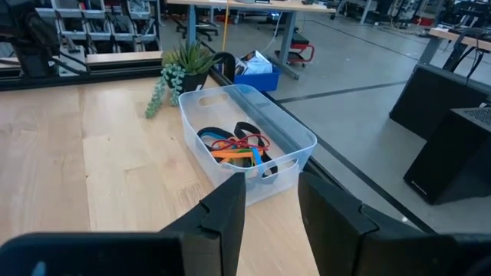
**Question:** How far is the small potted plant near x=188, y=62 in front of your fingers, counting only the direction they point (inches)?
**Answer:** Still 16.9 inches.

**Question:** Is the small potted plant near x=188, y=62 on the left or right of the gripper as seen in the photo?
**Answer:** For the small potted plant near x=188, y=62, it's left.

